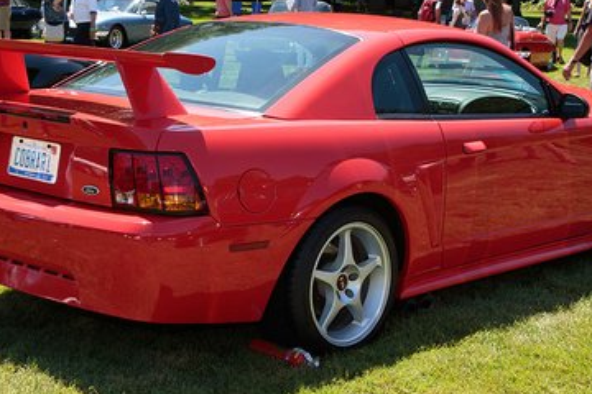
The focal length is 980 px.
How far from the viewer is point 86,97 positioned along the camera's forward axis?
427 cm

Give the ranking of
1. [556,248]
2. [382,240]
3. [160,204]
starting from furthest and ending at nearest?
[556,248]
[382,240]
[160,204]

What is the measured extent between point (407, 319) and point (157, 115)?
1641 mm

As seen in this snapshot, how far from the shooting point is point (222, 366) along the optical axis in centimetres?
397

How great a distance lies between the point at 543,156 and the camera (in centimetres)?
502

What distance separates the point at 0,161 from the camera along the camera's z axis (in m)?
4.13

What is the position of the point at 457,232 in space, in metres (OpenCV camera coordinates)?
(0.76, 0.17, 4.62)

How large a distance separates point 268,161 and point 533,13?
179 feet

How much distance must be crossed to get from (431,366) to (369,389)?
0.38 metres

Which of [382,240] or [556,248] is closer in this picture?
[382,240]

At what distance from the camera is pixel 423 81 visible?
4643mm

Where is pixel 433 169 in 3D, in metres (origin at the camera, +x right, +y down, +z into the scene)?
(0.61, -0.12, 4.43)

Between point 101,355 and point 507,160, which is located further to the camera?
point 507,160

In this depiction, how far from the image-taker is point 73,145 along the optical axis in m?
3.81

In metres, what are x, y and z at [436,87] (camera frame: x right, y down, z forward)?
(0.67, -0.52, 4.70)

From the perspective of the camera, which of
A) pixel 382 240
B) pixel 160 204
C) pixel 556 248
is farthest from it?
pixel 556 248

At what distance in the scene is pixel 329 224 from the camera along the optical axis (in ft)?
13.2

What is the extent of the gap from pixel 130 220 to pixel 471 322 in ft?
6.02

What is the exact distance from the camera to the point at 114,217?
12.0 feet

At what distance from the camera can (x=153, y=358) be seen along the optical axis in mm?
4024

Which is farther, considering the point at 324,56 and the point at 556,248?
the point at 556,248

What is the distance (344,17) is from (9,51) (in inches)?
67.6

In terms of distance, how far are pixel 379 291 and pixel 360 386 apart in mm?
599
